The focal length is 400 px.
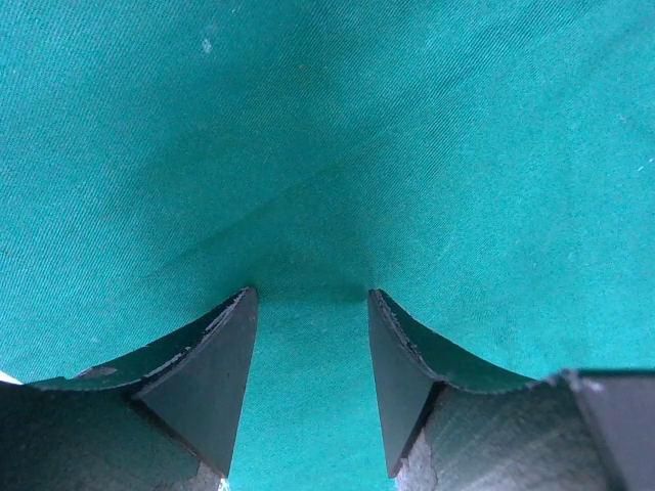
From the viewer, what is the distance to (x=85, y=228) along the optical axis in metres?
0.121

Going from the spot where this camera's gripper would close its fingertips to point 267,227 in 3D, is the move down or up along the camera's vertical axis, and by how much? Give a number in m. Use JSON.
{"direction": "up", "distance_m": 0.024}

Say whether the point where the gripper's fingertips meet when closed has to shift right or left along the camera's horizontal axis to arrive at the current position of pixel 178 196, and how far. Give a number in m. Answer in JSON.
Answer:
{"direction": "left", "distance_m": 0.039}

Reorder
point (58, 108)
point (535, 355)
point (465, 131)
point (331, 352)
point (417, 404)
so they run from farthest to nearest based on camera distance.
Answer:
point (535, 355) → point (331, 352) → point (465, 131) → point (58, 108) → point (417, 404)

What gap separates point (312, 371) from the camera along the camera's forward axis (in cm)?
17.8

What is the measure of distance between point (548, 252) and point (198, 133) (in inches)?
5.49

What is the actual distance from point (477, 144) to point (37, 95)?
0.408ft

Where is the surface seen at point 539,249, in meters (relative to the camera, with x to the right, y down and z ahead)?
(0.087, 0.000, 0.159)

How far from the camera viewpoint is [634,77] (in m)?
0.123

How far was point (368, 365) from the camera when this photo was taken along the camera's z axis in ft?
0.599

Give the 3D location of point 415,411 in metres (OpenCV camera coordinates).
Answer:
(0.017, 0.029, 0.072)

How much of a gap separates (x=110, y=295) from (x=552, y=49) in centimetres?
15.9

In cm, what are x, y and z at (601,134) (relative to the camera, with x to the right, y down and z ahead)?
(9.4, -3.9, 13.3)

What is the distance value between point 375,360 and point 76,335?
107mm

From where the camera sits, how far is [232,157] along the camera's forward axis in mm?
117

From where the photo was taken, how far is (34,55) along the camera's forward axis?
0.310 feet

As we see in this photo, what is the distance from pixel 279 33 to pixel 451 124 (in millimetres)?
57

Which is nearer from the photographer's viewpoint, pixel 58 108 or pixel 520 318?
pixel 58 108

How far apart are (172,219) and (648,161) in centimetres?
16.7

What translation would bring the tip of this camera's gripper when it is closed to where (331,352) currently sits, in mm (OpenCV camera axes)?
(8, 27, 23)

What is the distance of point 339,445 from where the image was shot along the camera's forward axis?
217 mm

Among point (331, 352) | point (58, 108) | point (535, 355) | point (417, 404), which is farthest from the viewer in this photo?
point (535, 355)

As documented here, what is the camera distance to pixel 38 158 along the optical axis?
0.108 meters

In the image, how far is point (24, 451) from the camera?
4.2 centimetres

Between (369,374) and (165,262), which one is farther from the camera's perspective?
(369,374)

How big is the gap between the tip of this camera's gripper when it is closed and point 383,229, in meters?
0.036

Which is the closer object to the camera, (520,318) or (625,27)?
(625,27)
